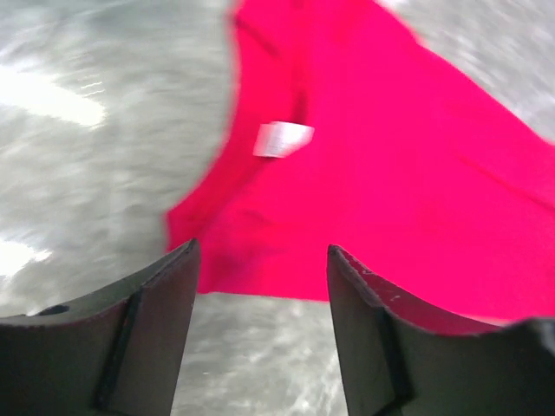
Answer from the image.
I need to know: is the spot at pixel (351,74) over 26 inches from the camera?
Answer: no
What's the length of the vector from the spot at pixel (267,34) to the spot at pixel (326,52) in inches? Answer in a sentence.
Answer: The segment joining the spot at pixel (267,34) and the spot at pixel (326,52) has a length of 2.0 inches.
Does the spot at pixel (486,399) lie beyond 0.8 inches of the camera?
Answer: yes
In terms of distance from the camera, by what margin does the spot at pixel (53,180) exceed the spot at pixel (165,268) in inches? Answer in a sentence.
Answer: Taking the spot at pixel (165,268) as the reference, the spot at pixel (53,180) is farther away by 3.3 inches.
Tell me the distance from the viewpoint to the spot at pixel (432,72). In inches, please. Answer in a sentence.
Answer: The spot at pixel (432,72) is at a depth of 13.0 inches.
